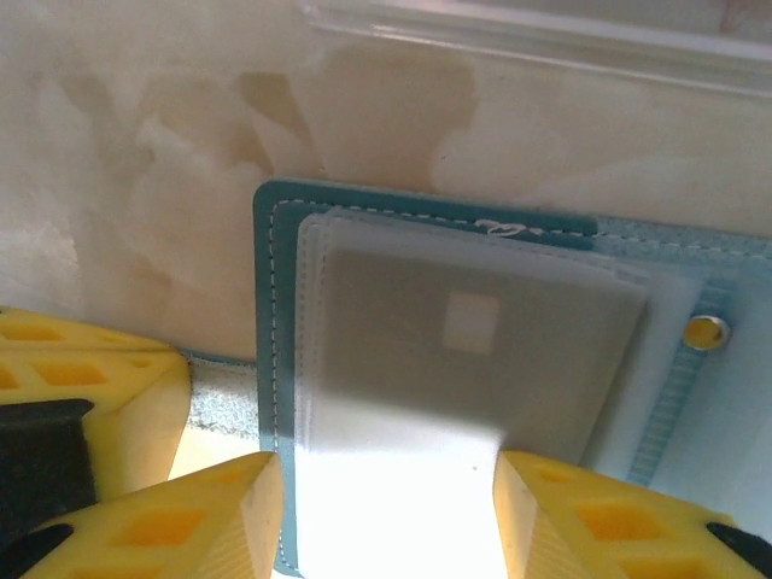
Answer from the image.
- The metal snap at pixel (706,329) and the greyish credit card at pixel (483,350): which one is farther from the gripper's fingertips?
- the metal snap
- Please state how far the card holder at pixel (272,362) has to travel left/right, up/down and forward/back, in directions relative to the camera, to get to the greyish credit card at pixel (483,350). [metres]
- right by 0.041 m, then up by 0.004 m, then back by 0.013 m
